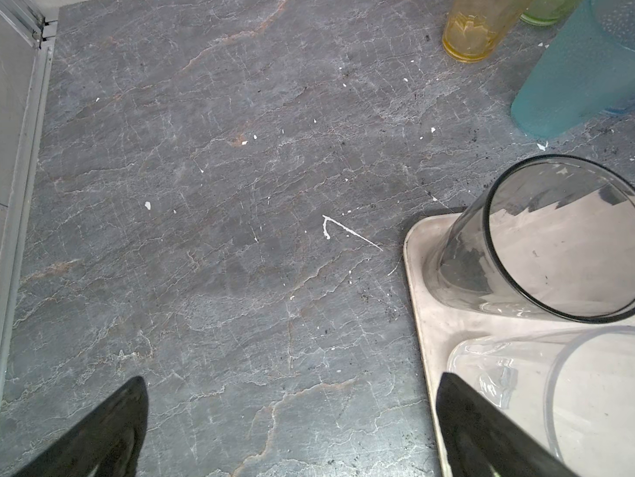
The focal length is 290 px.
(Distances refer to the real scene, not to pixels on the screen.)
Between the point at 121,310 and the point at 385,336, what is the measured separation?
0.884 ft

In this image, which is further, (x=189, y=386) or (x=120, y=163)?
(x=120, y=163)

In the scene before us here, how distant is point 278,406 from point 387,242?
7.09 inches

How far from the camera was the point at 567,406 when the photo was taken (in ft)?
0.882

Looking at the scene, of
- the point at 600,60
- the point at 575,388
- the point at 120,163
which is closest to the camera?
the point at 600,60

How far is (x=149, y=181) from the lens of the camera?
1.073 ft

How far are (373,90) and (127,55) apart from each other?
0.334 m

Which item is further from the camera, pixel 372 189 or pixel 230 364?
pixel 372 189

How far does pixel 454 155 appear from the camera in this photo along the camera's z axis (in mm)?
330

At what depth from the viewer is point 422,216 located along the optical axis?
12.31 inches

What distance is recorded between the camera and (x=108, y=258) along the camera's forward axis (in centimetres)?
30.6

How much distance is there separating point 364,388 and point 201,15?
477 mm

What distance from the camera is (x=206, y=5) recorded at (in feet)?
1.281

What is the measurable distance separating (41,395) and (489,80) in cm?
57.7

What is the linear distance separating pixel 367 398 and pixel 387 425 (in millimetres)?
25

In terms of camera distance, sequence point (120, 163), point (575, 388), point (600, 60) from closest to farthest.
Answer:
point (600, 60) → point (575, 388) → point (120, 163)

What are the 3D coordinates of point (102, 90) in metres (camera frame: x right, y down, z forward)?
(-0.287, -0.184, 0.360)

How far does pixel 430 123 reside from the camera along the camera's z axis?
0.339m

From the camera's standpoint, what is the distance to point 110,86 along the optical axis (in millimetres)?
361

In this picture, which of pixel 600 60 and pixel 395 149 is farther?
pixel 395 149

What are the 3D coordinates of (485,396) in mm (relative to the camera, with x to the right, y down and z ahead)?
(145, 128, 272)

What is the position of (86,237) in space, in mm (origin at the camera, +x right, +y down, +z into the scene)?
(-264, -1, 312)

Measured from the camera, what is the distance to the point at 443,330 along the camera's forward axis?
0.283 metres
